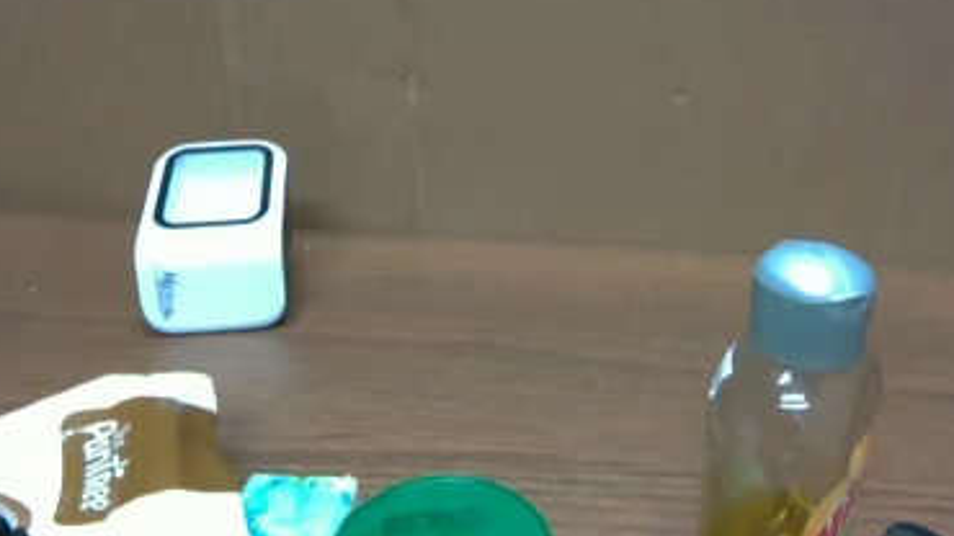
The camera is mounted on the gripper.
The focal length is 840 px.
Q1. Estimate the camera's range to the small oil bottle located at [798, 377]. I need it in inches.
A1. 8.7 in

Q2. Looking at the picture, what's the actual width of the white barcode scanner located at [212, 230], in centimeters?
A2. 9.2 cm

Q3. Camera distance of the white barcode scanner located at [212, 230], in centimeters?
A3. 51.3 cm

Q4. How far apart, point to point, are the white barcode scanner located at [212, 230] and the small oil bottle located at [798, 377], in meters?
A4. 0.383 m

